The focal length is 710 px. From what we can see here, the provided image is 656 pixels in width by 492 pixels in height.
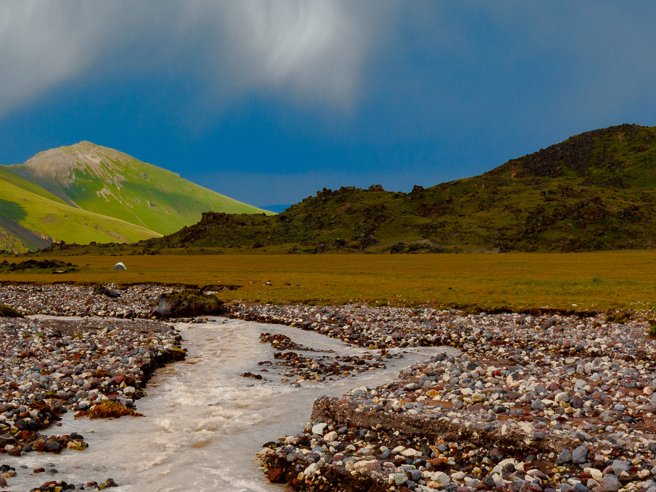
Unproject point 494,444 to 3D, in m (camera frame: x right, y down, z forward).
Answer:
(3.63, 4.54, 16.91)

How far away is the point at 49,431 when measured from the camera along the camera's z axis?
19187mm

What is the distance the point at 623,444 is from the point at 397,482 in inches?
211

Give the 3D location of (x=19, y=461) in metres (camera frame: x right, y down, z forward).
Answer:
(-7.63, 5.36, 16.47)

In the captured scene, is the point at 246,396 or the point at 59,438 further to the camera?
the point at 246,396

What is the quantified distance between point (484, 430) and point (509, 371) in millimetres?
9197

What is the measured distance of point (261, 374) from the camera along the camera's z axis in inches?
1143

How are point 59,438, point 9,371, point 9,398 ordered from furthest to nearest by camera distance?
1. point 9,371
2. point 9,398
3. point 59,438

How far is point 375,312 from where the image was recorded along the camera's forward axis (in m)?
51.2

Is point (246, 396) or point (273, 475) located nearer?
point (273, 475)

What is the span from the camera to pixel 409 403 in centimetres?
1981

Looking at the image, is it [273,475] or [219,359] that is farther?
[219,359]

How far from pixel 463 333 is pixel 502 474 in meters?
24.7

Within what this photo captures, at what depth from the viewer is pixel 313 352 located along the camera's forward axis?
34788 millimetres

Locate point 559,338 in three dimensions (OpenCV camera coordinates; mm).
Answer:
(10912, 4573, 36809)

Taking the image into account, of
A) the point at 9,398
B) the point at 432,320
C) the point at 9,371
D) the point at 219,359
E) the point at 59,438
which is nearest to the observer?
the point at 59,438

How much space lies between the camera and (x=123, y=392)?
24.2m

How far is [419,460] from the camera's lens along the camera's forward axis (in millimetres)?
16259

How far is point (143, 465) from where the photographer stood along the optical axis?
1690 centimetres

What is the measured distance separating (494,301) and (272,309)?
16379 millimetres

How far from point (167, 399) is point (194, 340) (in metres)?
15.7

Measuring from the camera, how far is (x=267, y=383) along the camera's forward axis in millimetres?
27193

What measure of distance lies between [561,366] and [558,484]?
14.1 meters
